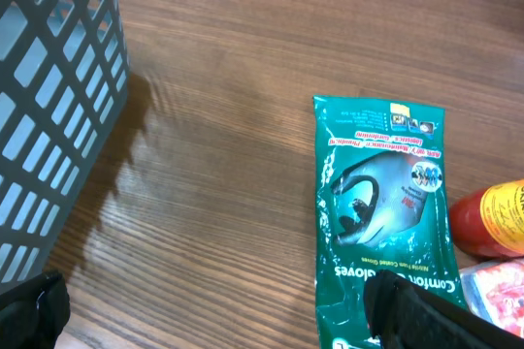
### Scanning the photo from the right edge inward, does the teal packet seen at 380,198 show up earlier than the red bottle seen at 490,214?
no

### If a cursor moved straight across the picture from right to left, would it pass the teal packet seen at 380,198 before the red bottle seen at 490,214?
no

